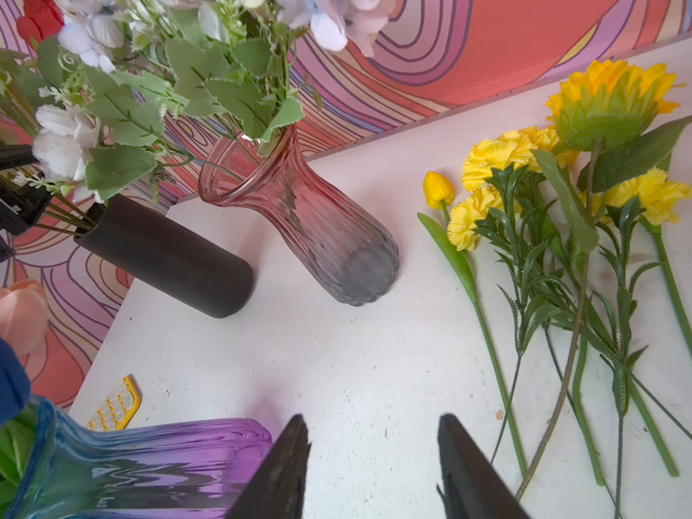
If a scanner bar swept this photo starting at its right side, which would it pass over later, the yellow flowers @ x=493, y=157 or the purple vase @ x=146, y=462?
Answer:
the purple vase
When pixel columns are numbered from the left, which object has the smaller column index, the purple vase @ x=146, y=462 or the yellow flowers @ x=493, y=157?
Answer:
the purple vase
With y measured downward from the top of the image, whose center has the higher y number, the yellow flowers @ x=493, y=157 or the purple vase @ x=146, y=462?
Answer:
the purple vase
